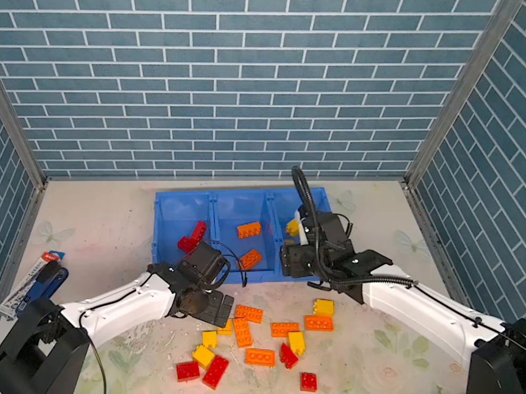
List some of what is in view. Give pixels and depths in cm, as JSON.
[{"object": "red lego brick small lone", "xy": [307, 382], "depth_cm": 83.6}]
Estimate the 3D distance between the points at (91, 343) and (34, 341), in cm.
8.3
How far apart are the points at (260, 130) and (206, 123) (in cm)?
15.6
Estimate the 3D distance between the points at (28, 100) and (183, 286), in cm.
75.5
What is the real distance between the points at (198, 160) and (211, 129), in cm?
12.7
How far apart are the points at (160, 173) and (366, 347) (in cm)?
78.1
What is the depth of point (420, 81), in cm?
102.3
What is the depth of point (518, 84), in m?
0.858
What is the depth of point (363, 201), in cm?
122.6
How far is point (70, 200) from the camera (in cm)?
120.4
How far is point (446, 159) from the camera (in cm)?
112.5
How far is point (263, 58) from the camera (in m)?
0.970
